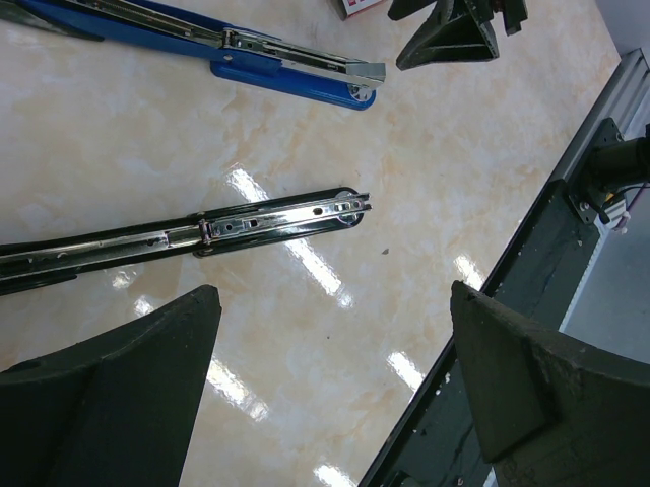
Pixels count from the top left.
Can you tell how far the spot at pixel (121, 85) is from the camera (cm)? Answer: 26.8 cm.
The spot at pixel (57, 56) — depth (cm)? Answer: 25.1 cm.
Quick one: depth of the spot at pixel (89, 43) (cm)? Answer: 26.0 cm.
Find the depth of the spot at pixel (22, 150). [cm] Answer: 23.7 cm.
